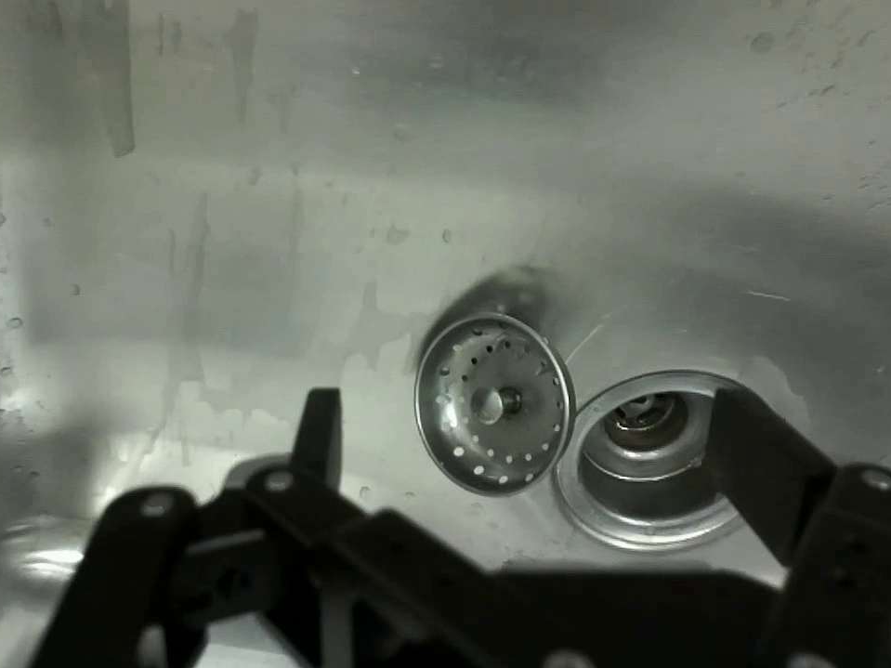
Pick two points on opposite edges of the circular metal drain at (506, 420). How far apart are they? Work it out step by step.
Actual span ≈ 7.9 cm
Edges: (436, 338), (548, 469)
Span in pixels = √((548 - 436)² + (469 - 338)²) = 172 px
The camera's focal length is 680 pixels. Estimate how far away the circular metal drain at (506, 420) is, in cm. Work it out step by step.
Distance from the camera = focal length × actual span / span in pixels = 680 × 7.9 / 172 = 31.2 cm
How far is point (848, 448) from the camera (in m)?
0.34
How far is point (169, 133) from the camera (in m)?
0.29
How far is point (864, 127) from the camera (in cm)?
26.7
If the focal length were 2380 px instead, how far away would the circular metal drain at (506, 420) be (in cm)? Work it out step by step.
Distance from the camera = focal length × actual span / span in pixels = 2380 × 7.9 / 172 = 109.3 cm
